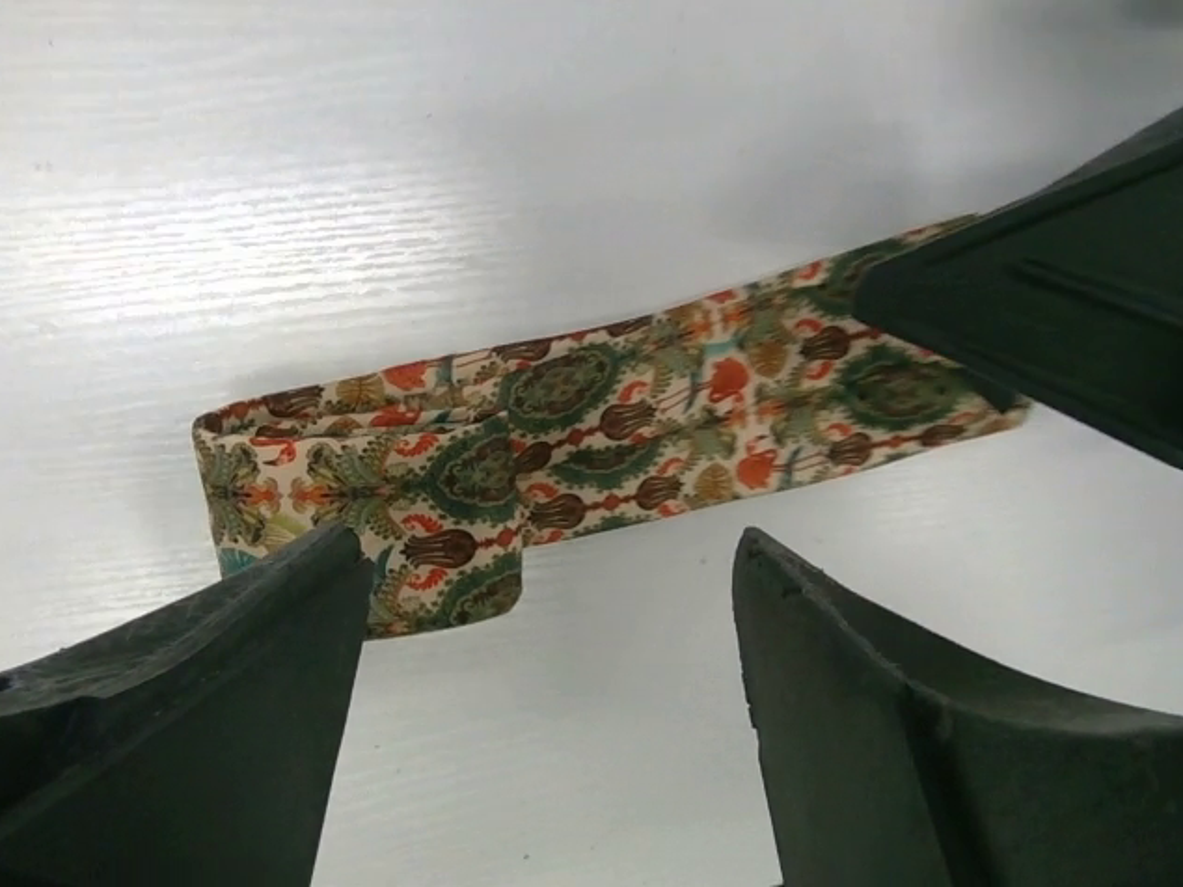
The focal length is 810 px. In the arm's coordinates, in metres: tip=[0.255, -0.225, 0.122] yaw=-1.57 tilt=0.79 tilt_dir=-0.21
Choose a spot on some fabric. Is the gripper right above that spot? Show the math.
Fabric: pixel (487, 453)
Where the gripper would land: (503, 479)
Offset right in the picture ≈ -0.005 m
Offset up in the picture ≈ 0.007 m
Picture right, in the arm's axes = (cos(yaw), sin(yaw)) = (cos(-1.57), sin(-1.57)) = (0.001, -1.000)
Picture up, in the arm's axes = (-sin(yaw), cos(yaw)) = (1.000, 0.001)
Move = offset right · picture right + offset up · picture up = -0.005 · (0.001, -1.000) + 0.007 · (1.000, 0.001) = (0.007, 0.005) m
Goal = tip + move = (0.255, -0.225) + (0.007, 0.005) = (0.262, -0.220) m
Distance to move = √(0.007² + 0.005²) = 0.009 m
Lined up (within 0.02 m)? 0.009 < 0.02, so yes
